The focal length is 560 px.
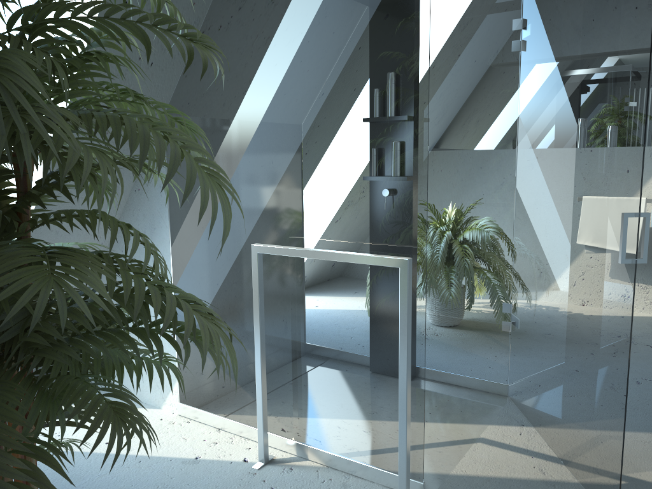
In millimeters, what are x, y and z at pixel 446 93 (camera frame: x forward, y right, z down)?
(2748, 587, -733)

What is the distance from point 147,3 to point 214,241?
93cm

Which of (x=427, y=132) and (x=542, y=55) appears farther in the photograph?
(x=542, y=55)

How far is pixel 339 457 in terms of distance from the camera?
83.7 inches

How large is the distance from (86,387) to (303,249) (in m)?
1.08

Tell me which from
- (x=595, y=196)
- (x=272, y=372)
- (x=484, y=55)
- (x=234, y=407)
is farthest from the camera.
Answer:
(x=484, y=55)

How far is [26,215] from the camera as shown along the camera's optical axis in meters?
1.05

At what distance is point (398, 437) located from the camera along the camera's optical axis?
1976 mm

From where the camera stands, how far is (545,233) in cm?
229

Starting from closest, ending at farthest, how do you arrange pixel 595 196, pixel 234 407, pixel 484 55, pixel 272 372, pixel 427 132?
pixel 427 132, pixel 595 196, pixel 272 372, pixel 234 407, pixel 484 55

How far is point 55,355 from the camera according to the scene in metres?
0.93

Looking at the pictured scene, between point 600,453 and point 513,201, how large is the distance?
117cm

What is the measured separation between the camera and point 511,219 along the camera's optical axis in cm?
265

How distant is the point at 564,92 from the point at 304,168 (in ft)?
3.32

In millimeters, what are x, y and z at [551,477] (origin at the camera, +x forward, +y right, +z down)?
(2071, 828, 856)

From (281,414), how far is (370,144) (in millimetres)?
1138

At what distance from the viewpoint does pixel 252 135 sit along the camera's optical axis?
7.09ft

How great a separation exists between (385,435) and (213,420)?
34.0 inches

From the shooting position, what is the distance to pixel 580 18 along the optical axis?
1969 millimetres

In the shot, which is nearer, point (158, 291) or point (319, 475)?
point (158, 291)

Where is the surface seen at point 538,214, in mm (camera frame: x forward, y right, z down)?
(2360, 890, -126)

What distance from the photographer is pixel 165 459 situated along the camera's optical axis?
2234mm

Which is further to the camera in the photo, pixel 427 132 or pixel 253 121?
pixel 253 121
